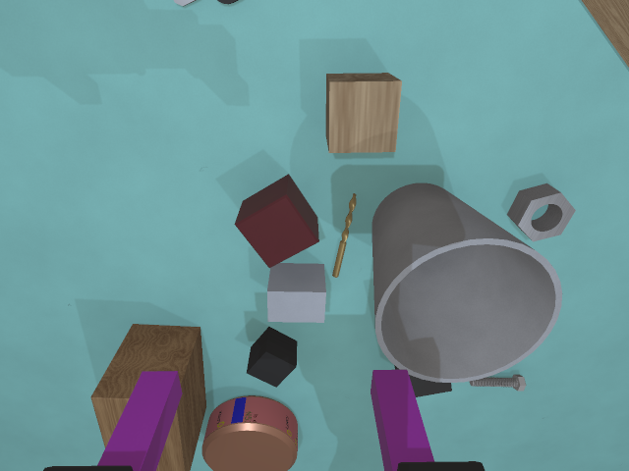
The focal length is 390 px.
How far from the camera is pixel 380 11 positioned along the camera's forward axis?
214 millimetres

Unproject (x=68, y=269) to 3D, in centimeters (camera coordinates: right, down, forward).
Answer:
(-18.2, 2.5, 29.0)

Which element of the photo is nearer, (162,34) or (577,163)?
(162,34)

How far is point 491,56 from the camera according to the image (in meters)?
0.226

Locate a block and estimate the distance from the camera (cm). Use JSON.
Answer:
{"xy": [297, 292], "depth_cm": 26.1}

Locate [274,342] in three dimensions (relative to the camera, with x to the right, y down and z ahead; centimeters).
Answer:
(-3.1, 8.5, 30.9)

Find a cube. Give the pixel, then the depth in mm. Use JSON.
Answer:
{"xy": [278, 222], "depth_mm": 233}

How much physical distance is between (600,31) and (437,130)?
10.1 cm

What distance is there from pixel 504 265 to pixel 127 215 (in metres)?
0.244

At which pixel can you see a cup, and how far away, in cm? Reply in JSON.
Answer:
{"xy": [456, 289], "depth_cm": 25.4}

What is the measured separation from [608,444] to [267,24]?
0.506m

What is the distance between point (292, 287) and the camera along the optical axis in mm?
264

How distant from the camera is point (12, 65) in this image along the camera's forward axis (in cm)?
22.3

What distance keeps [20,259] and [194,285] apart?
125 millimetres

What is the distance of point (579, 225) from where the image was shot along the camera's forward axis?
281mm

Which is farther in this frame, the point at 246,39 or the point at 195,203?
the point at 195,203

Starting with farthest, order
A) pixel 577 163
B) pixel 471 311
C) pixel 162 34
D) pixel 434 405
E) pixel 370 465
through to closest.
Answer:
pixel 370 465 > pixel 434 405 > pixel 577 163 > pixel 471 311 > pixel 162 34

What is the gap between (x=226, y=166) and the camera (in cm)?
25.4

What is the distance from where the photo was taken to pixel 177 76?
22.8cm

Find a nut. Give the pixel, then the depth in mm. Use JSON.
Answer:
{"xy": [548, 219], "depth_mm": 269}

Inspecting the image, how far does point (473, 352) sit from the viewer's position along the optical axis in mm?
219
